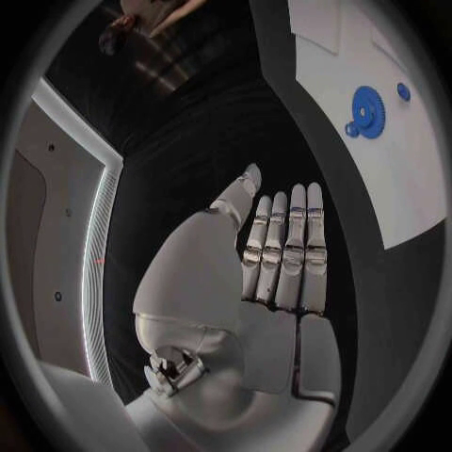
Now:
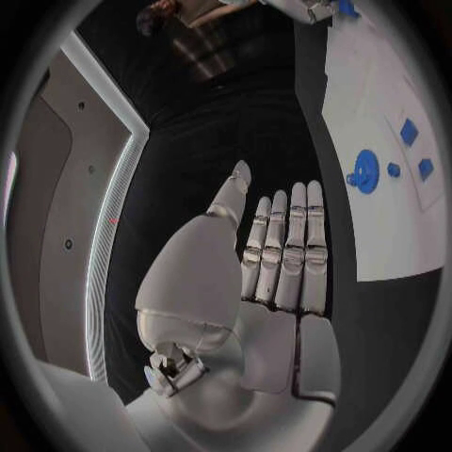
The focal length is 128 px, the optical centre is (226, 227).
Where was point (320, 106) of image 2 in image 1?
[293, 73]
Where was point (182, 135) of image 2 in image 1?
[154, 154]
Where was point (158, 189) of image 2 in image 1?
[138, 217]
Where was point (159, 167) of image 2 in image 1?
[136, 193]
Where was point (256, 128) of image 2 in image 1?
[228, 127]
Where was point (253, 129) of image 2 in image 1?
[226, 128]
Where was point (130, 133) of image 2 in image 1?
[103, 166]
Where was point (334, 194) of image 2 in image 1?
[332, 161]
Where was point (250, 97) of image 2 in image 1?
[218, 98]
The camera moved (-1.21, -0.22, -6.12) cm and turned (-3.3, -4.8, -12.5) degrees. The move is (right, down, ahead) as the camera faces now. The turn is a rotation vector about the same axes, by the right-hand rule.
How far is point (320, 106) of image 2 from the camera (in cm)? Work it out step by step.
Match in image 1: (293, 73)
Lens distortion: too large to triangulate
Estimated depth ~ 20.6 cm
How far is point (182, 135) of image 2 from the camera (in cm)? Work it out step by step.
Match in image 1: (154, 154)
Lens distortion: too large to triangulate
Estimated depth ~ 114.8 cm
